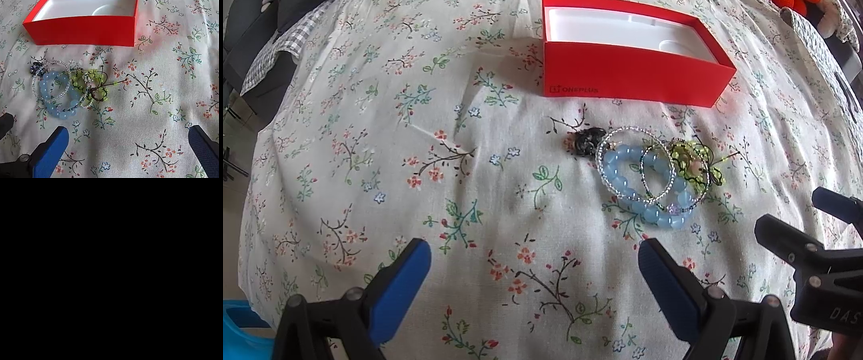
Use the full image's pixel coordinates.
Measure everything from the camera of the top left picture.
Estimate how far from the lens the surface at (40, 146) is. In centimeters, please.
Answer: Roughly 8.1 centimetres.
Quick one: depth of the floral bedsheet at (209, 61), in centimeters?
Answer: Roughly 17.1 centimetres.
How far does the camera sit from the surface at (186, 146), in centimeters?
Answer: Roughly 13.3 centimetres.
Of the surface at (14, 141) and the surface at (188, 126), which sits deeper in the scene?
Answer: The surface at (14, 141).
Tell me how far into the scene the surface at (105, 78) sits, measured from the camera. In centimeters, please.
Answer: Roughly 18.5 centimetres.
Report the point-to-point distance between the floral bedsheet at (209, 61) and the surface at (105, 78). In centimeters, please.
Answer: Roughly 15.6 centimetres.
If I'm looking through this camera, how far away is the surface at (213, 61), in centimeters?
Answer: Roughly 17.0 centimetres.
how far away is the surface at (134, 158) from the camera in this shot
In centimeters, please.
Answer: Roughly 13.6 centimetres.
